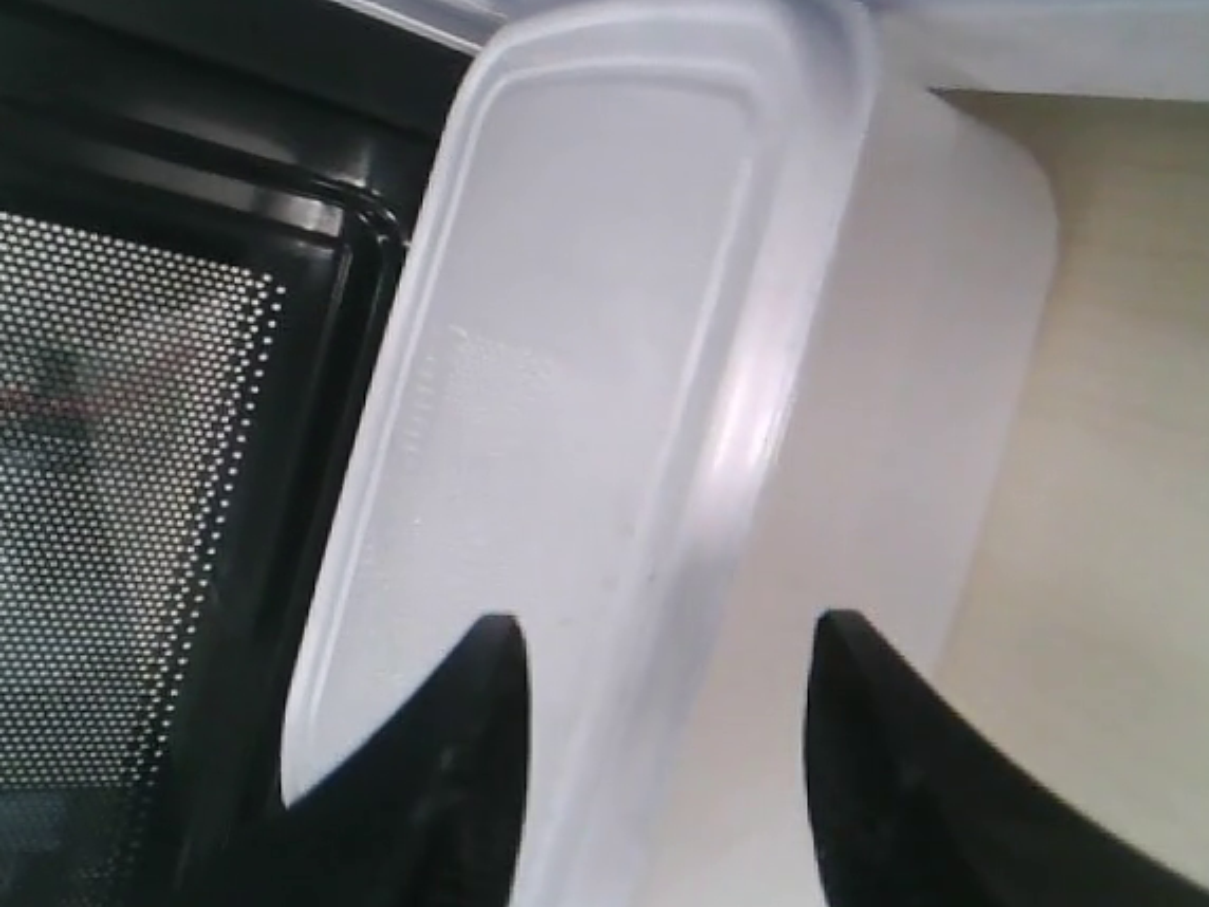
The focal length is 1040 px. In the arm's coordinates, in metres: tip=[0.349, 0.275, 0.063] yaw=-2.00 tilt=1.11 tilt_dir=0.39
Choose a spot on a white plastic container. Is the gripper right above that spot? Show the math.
White plastic container: at (635, 368)
Where the gripper would land: (1073, 706)
Gap right in the image ≈ -0.030 m
Gap up in the image ≈ 0.050 m
Image right, in the arm's axes = (cos(yaw), sin(yaw)) = (cos(-2.00), sin(-2.00)) = (-0.416, -0.909)
Image up, in the arm's axes = (-sin(yaw), cos(yaw)) = (0.909, -0.416)
Move = gap right · image right + gap up · image up = -0.030 · (-0.416, -0.909) + 0.050 · (0.909, -0.416) = (0.058, 0.006) m
New position = tip + move = (0.349, 0.275) + (0.058, 0.006) = (0.407, 0.281) m
Length of the move = √(0.058² + 0.006²) = 0.058 m
Lined up (within 0.02 m)? 0.058 ≥ 0.02, so no
